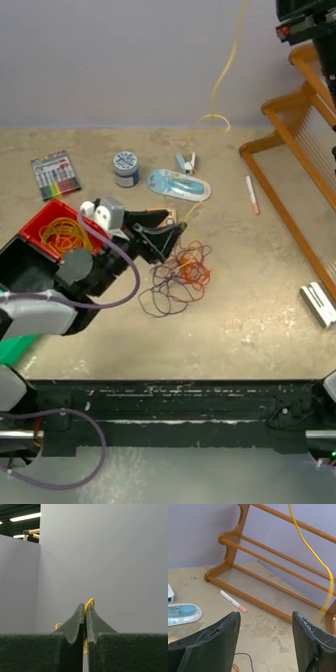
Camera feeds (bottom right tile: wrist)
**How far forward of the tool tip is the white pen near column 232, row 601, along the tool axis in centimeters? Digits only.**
22.1

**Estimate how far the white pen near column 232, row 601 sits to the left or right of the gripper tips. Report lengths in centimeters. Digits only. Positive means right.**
-12.5

